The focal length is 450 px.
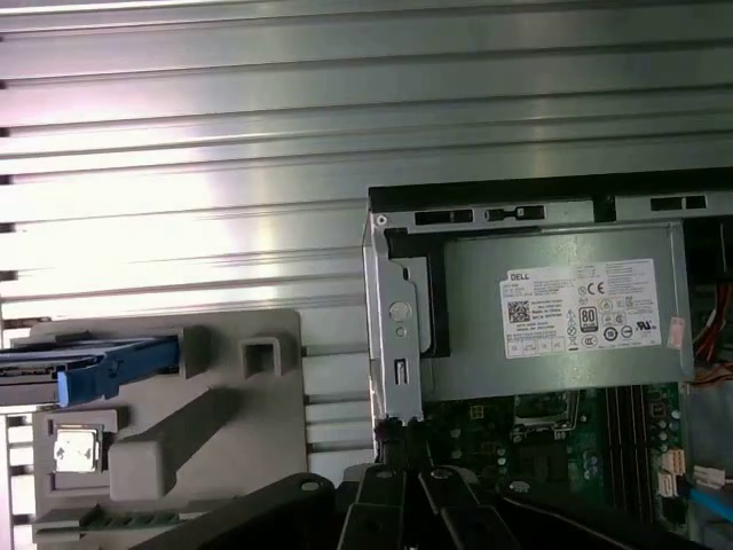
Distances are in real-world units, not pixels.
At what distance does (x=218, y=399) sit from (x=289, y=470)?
8.1 cm

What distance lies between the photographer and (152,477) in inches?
8.80

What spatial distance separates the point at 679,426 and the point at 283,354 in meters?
0.322

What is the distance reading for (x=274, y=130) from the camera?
376 millimetres

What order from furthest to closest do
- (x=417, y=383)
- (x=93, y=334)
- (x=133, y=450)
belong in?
1. (x=93, y=334)
2. (x=133, y=450)
3. (x=417, y=383)

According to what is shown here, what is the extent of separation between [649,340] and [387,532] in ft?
0.626

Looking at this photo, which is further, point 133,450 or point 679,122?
point 679,122

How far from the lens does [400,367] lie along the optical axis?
20.1 cm

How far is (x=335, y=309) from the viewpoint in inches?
14.64

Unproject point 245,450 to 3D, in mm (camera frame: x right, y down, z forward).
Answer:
(-96, 136, 360)

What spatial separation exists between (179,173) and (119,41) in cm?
12.3

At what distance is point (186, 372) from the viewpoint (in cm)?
32.5

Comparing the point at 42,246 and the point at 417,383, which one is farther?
the point at 42,246

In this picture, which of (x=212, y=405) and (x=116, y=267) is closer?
(x=212, y=405)

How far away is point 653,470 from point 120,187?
487 mm

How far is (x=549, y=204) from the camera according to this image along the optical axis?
0.684 ft

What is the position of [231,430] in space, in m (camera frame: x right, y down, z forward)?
(-0.107, 0.119, 0.360)

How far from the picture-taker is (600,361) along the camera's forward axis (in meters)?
0.218

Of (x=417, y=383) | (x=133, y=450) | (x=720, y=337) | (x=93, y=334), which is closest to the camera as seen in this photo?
(x=417, y=383)

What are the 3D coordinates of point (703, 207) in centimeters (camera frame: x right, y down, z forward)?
(16.0, -3.4, 21.2)

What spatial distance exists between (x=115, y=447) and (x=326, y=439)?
0.583ft

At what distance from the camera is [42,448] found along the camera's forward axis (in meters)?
0.354

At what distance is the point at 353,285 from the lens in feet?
1.224
